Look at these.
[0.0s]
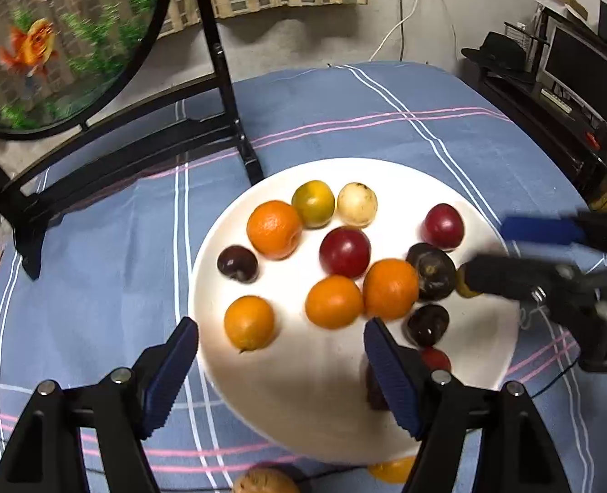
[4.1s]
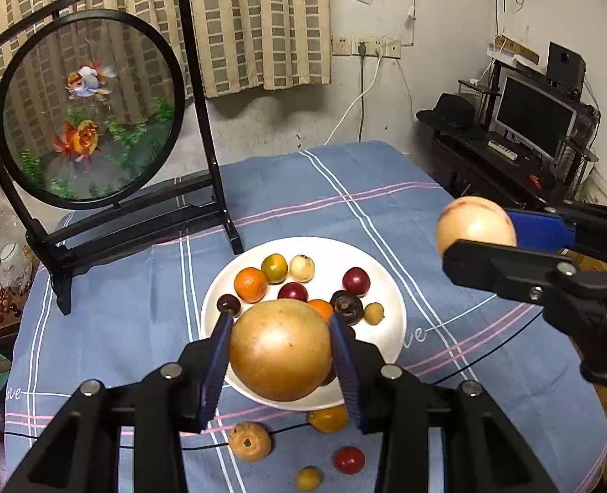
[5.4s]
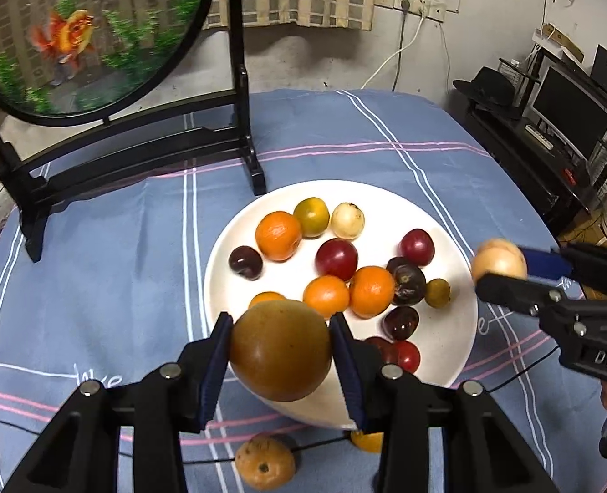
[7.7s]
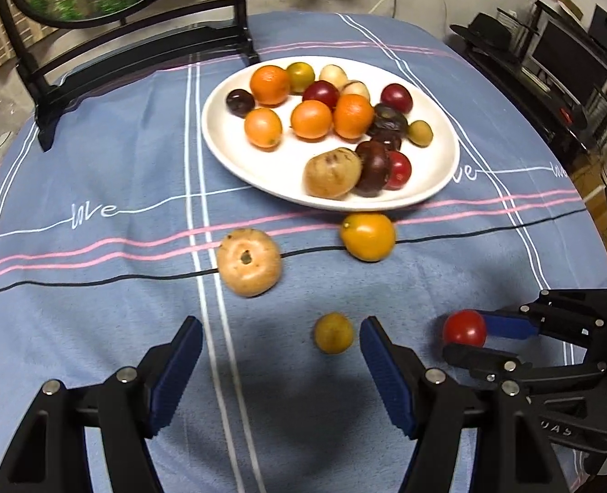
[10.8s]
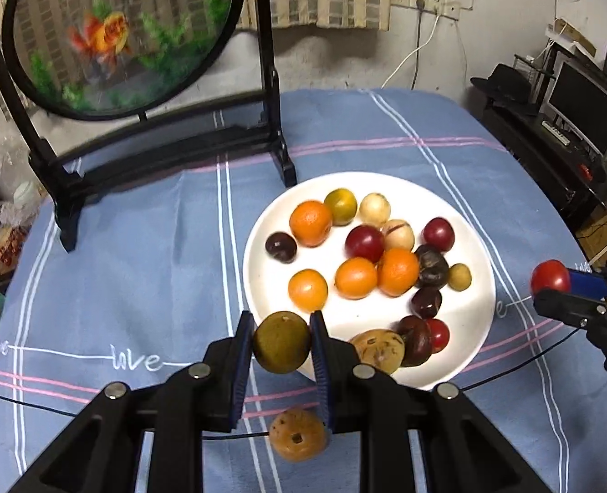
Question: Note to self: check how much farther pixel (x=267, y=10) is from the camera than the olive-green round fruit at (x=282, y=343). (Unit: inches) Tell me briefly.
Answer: About 5.0 in further away.

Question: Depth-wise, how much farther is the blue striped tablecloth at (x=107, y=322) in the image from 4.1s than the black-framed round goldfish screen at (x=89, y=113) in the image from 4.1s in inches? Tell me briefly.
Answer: Around 3.1 in deeper.

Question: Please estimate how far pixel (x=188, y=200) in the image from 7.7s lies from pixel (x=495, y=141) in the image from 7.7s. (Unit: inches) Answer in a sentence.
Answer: My estimate is 14.8 in.

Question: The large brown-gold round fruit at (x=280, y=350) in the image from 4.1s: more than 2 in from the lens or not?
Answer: Yes.

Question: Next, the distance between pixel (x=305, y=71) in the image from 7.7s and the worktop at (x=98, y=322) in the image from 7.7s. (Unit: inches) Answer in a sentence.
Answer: That's roughly 12.9 in.

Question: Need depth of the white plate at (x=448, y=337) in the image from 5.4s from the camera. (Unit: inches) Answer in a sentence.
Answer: It's about 8.9 in away.

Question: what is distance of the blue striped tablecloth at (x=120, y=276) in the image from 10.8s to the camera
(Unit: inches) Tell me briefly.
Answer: Roughly 10.8 in from the viewpoint.

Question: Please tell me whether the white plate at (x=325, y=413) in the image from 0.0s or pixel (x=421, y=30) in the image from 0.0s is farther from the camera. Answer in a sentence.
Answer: That would be pixel (x=421, y=30) in the image from 0.0s.

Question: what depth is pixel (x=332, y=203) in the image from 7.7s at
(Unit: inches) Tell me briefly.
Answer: Roughly 7.2 in.

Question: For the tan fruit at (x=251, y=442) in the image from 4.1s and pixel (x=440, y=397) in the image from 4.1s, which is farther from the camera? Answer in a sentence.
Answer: I think the tan fruit at (x=251, y=442) in the image from 4.1s.

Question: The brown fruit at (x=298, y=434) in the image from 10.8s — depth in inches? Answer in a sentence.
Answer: The brown fruit at (x=298, y=434) in the image from 10.8s sits about 7.0 in away.

